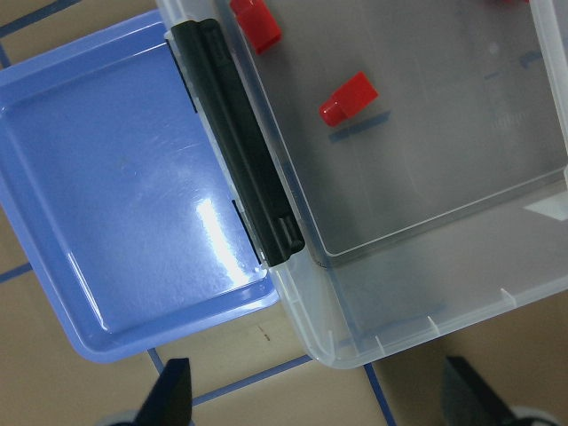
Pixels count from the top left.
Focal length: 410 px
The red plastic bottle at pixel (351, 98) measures 3.2 cm across.
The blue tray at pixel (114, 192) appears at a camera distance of 46.7 cm.
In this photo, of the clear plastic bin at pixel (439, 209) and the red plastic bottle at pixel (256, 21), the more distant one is the clear plastic bin.
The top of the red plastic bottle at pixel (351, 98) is 4.2 cm above the table.
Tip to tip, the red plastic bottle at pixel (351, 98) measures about 5.9 cm.
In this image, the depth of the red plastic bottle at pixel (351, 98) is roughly 41.5 cm.
